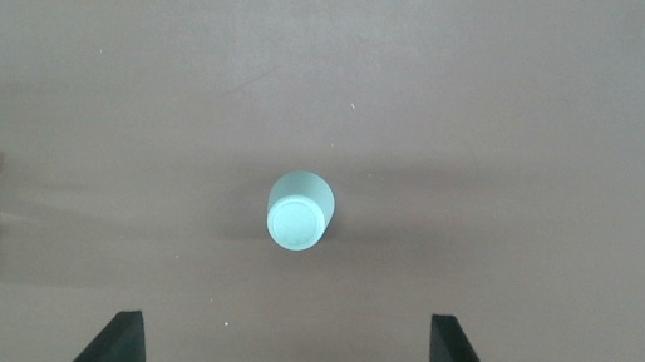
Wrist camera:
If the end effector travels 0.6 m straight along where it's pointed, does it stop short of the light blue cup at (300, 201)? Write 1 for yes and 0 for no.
0
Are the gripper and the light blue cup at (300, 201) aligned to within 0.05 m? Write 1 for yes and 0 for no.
1
